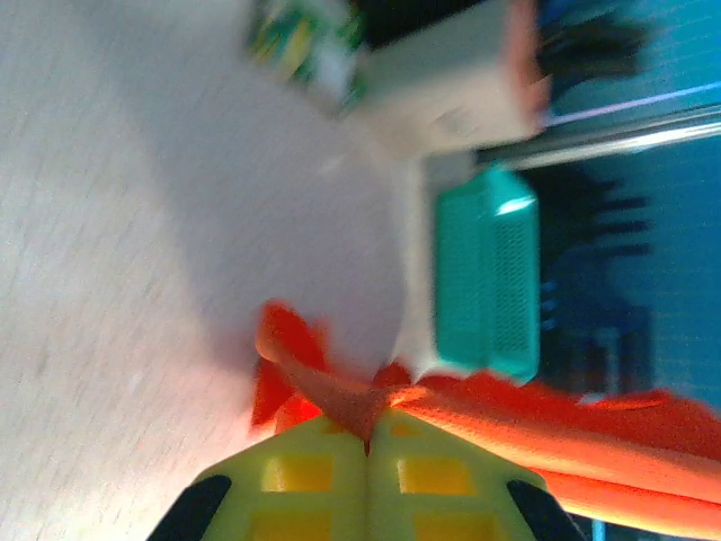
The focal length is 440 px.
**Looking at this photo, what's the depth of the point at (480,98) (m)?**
Around 0.483 meters.

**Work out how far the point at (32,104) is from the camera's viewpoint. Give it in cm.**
Looks like 28.0 centimeters.

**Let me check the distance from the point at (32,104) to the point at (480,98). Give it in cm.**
40.9 centimeters

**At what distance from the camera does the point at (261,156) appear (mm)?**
I'd say 438 millimeters.

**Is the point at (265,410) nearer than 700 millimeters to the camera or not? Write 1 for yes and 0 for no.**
1

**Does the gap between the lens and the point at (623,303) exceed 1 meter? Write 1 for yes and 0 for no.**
0

